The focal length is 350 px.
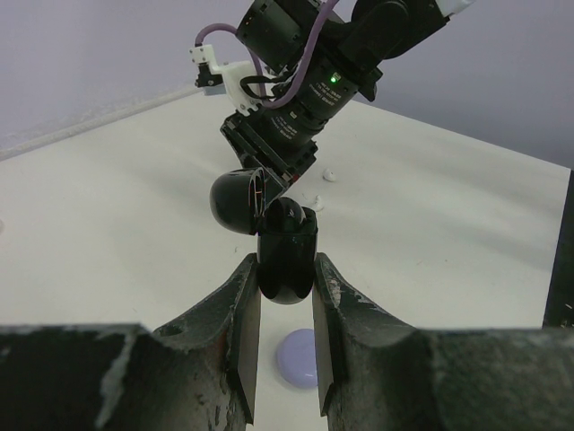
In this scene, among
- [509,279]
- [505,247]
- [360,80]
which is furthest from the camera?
[505,247]

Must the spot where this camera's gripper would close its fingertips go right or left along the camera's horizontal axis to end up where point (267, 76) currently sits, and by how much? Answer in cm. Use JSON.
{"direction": "left", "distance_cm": 2.2}

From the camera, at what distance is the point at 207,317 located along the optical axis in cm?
8.3

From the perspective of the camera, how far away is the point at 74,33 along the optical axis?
52.6 cm

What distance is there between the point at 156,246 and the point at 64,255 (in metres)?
0.097

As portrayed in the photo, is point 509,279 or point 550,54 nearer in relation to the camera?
point 509,279

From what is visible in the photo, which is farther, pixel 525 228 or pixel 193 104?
pixel 193 104

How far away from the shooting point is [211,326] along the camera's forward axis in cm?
7.7

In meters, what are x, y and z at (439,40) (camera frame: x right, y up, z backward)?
(0.289, 0.340, -0.679)

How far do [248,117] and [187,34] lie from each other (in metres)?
0.445

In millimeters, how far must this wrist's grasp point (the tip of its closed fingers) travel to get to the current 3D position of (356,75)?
211

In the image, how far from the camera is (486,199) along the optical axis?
0.507m

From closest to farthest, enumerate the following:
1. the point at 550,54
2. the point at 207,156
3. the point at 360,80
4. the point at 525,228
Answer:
the point at 360,80 < the point at 525,228 < the point at 207,156 < the point at 550,54

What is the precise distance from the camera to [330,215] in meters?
0.458

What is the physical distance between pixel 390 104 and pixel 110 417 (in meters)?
0.854

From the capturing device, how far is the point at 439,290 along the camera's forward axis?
14.65 inches

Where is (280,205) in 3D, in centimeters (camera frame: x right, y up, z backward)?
(-0.4, 0.3, -12.5)

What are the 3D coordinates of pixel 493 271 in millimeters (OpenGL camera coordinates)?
(230, -65, -397)

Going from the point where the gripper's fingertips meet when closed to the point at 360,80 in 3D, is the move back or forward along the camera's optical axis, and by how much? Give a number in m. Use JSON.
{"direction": "forward", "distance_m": 0.153}

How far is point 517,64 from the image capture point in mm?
623

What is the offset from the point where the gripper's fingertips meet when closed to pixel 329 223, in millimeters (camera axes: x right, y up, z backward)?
(49, 9, -297)

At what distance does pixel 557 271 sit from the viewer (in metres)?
0.409

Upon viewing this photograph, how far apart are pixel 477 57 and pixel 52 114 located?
751mm

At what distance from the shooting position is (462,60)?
67.3 cm

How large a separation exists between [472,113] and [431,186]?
0.293m

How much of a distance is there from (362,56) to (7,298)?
0.393 m

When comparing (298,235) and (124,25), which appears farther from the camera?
(124,25)
